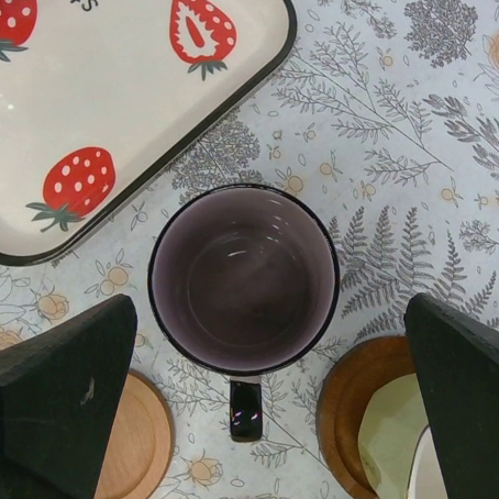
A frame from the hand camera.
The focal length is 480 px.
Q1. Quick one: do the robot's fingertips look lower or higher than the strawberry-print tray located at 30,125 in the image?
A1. Lower.

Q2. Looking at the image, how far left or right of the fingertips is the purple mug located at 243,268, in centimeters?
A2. Left: 1.8 centimeters.

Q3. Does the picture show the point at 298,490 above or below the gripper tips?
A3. Below.

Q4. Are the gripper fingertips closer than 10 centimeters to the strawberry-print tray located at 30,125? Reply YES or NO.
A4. NO.

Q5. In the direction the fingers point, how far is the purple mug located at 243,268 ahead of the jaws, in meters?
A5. About 0.104 meters.

